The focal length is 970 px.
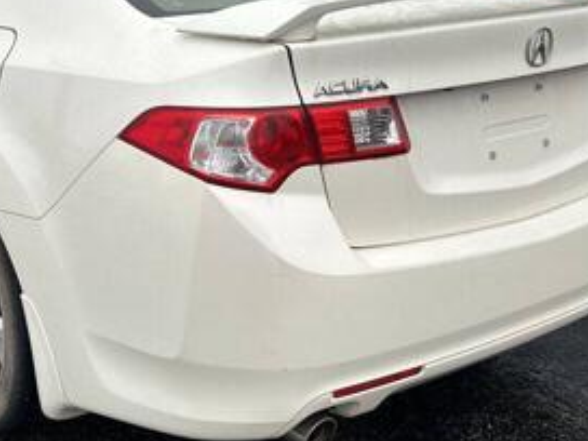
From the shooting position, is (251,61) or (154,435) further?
(154,435)

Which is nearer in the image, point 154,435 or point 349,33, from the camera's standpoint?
point 349,33

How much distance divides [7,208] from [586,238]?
138cm

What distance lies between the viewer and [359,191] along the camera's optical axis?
2.04 meters

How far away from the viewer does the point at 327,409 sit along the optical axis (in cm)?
206

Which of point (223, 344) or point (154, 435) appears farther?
point (154, 435)

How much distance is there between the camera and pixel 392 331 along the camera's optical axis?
2.06 m

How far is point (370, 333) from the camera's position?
2.03 m

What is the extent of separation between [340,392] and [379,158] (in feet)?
1.59

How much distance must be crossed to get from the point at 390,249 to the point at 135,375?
601 millimetres

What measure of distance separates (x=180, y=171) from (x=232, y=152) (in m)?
0.11

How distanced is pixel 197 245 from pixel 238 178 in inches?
6.1

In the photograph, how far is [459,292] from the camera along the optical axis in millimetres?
2167

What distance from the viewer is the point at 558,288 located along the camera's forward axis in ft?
7.85

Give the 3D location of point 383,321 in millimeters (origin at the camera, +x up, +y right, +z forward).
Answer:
(-203, 179, 2046)

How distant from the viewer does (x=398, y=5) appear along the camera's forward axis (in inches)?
82.0

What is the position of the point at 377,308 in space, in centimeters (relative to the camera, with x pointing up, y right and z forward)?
(-18, 16, 203)

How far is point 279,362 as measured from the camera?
1968 millimetres

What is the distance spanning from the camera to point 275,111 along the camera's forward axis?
6.31ft

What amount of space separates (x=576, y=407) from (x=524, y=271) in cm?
91

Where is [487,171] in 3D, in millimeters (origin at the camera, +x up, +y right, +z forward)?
(113, 431, 2255)
